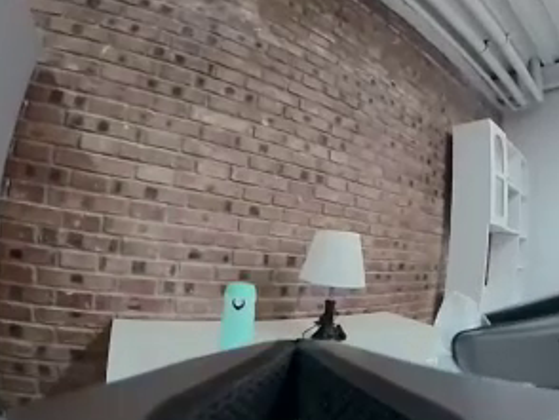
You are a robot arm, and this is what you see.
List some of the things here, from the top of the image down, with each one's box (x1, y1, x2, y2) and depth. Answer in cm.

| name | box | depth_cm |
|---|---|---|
| white shelf cabinet | [447, 120, 529, 312] | 147.0 |
| white table lamp | [300, 230, 365, 340] | 82.4 |

